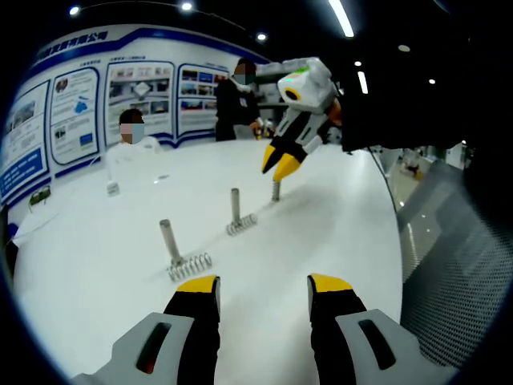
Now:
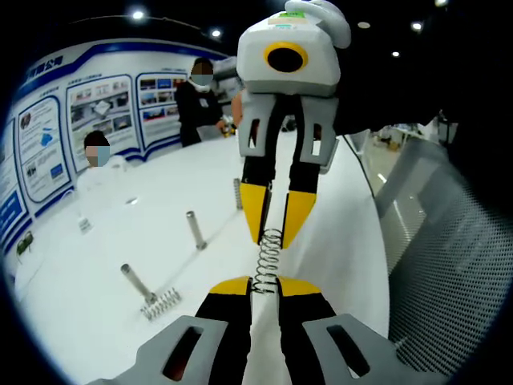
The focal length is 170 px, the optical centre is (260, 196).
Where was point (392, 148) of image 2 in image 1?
[417, 178]
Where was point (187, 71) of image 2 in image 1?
[229, 70]
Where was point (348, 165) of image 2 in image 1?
[375, 182]
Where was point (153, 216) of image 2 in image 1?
[188, 192]
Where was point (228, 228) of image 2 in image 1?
[263, 213]
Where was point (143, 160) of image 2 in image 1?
[174, 147]
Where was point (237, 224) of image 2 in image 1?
[272, 212]
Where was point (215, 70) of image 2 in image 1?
[257, 73]
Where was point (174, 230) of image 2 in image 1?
[209, 207]
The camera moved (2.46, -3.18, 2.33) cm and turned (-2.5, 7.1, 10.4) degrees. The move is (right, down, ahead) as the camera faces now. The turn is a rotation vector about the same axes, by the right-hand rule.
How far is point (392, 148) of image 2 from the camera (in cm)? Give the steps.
Same point in image 1: (417, 178)
Lens distortion: too large to triangulate
Depth: about 326.5 cm
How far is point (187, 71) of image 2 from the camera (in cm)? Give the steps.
Same point in image 1: (229, 70)
Lens distortion: too large to triangulate
Depth: about 202.2 cm
